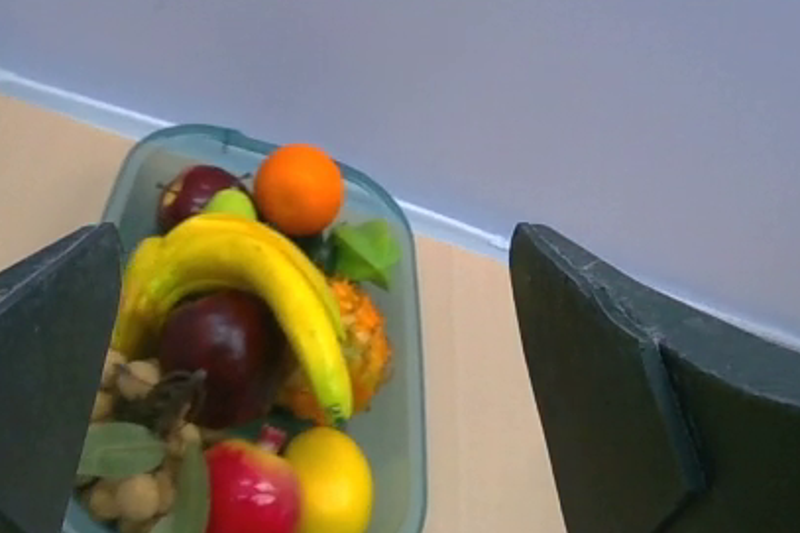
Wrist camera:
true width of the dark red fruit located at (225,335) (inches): 3.1
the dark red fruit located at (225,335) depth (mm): 480
